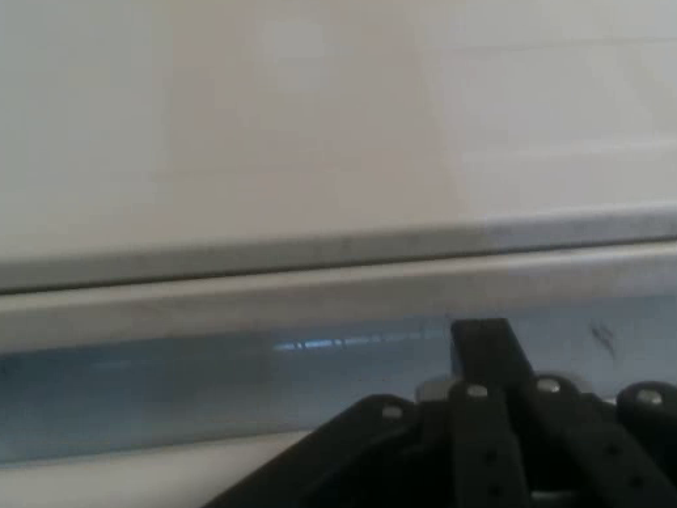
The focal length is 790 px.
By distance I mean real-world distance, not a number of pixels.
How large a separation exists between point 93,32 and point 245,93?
0.145 feet

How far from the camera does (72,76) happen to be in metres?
0.202

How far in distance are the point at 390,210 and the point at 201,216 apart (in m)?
0.046

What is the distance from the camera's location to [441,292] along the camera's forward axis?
215mm

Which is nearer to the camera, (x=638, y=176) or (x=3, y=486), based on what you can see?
(x=3, y=486)

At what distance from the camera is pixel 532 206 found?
0.196 metres

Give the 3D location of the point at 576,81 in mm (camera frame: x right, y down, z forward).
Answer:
(64, -46, 212)

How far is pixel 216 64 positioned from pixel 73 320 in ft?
0.247

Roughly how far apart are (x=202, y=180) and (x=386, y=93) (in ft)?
0.177

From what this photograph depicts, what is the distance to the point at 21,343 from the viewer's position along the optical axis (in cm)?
20.8

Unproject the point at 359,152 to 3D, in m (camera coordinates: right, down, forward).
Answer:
(0.005, -0.026, 0.198)

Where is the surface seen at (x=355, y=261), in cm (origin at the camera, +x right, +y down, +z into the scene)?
(0.4, 0.2, 20.2)

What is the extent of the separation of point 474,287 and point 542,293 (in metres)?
0.022

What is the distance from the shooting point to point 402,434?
5.06 inches

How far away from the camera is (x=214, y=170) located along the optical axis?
0.193 metres

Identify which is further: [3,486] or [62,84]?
[62,84]

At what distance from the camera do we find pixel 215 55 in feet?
0.684

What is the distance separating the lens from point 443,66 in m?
0.212

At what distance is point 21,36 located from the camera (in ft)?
0.678

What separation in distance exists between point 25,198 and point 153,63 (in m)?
0.049
